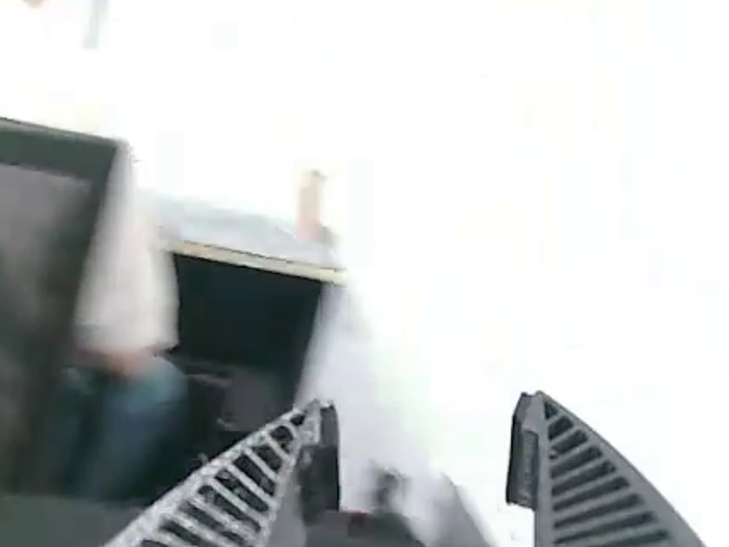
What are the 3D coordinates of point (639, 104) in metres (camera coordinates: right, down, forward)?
(0.322, -0.197, 0.900)

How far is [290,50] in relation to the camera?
1964 mm

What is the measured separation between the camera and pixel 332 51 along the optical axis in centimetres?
193.7

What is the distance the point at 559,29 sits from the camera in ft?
3.505

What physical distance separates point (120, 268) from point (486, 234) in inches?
21.13

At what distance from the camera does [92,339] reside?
44.17 inches

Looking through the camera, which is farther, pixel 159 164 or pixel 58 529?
pixel 159 164

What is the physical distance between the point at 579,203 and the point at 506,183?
0.604 feet

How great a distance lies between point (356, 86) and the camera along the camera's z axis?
1741 mm

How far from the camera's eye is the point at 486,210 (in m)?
1.187

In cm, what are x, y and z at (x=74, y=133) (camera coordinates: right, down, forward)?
(-32.9, -15.9, 89.7)

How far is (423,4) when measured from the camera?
148.2 centimetres

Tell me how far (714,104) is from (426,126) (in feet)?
2.209

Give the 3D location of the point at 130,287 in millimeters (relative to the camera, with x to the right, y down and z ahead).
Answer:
(-333, 20, 1117)

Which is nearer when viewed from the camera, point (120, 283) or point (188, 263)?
point (120, 283)

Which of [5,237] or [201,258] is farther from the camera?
[201,258]

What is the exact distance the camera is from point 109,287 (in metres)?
1.099

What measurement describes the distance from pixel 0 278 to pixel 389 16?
1.000 metres

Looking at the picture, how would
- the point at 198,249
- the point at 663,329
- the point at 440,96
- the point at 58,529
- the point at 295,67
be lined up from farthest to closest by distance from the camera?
the point at 295,67 → the point at 198,249 → the point at 440,96 → the point at 663,329 → the point at 58,529

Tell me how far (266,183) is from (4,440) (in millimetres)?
1166

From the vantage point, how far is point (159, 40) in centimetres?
191.9

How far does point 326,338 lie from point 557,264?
842 mm

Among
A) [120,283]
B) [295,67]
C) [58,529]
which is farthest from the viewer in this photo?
[295,67]
